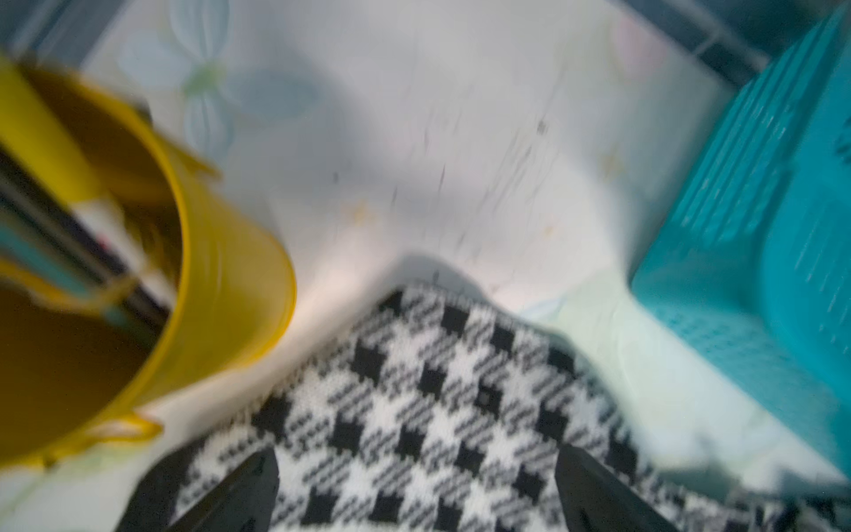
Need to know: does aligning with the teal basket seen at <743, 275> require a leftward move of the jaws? no
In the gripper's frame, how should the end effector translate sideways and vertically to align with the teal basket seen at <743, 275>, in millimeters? right by 151; up by 29
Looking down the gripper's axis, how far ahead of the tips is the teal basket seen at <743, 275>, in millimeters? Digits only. 62
